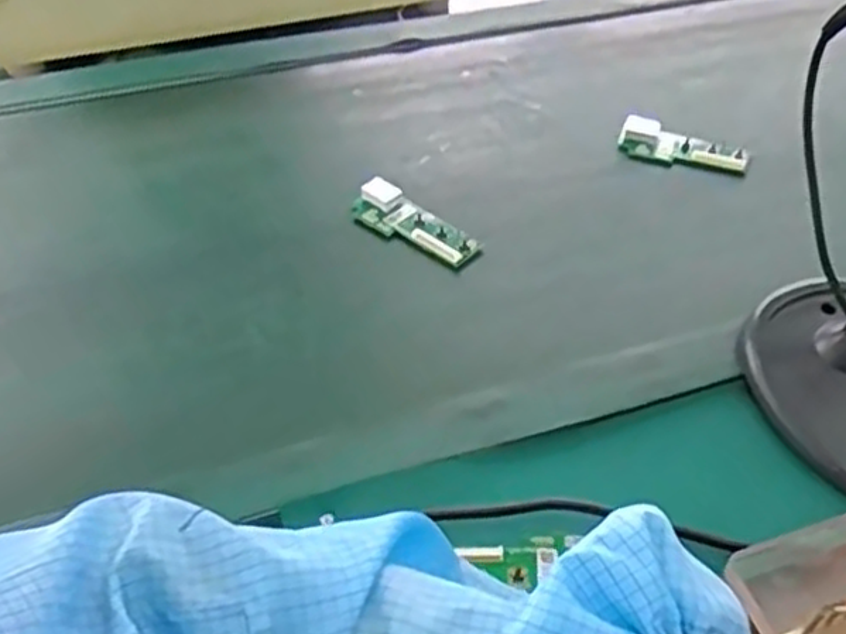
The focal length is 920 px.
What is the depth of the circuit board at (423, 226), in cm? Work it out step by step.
Edge pixels: (360, 189), (480, 253)
Real size ≈ 9.5 cm
Size in the image = √((480 − 360)² + (253 − 189)²) = 136 px
Distance = focal length × real size / size in the image = 920 × 9.5 / 136 = 64.3 cm
